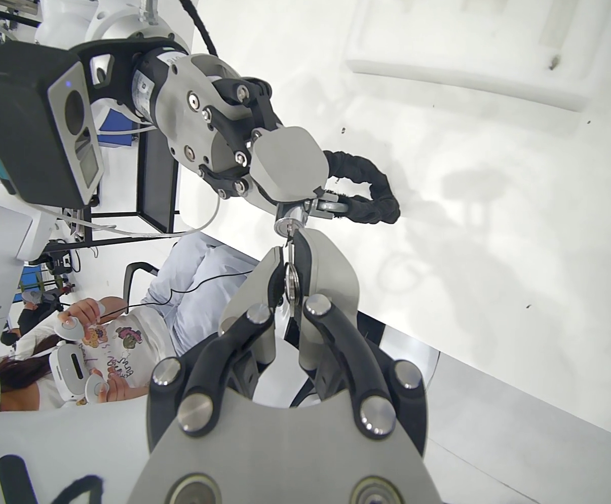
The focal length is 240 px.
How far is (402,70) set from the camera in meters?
0.315

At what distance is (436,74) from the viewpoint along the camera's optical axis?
0.294 m

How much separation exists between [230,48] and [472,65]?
488mm

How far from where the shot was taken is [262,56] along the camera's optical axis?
1.522ft

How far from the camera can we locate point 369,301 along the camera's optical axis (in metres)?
0.433

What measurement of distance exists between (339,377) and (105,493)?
0.316 meters

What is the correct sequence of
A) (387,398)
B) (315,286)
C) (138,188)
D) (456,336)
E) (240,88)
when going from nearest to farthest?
(387,398) < (315,286) < (240,88) < (456,336) < (138,188)

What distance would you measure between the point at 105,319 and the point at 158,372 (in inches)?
38.48

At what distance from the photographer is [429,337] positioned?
1.274 feet

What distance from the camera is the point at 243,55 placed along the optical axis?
487 mm

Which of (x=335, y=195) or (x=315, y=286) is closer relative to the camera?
(x=315, y=286)

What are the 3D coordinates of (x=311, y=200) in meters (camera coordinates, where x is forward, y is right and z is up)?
(0.153, 0.002, 0.032)

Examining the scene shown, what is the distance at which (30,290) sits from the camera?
9.407 ft

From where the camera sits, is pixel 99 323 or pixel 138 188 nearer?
pixel 99 323

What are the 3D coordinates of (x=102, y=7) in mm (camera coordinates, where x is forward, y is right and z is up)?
(142, -143, 173)

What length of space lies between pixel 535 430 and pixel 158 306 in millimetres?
1448

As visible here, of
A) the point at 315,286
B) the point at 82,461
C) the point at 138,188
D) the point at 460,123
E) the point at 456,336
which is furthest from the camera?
the point at 138,188

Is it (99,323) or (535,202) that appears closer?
(535,202)

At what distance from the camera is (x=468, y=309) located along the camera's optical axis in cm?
35.3

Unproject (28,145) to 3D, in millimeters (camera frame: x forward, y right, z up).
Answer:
(85, -115, 44)

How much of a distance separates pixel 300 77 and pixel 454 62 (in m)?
0.261

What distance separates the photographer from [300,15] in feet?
1.339

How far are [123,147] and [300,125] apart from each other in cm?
233.1
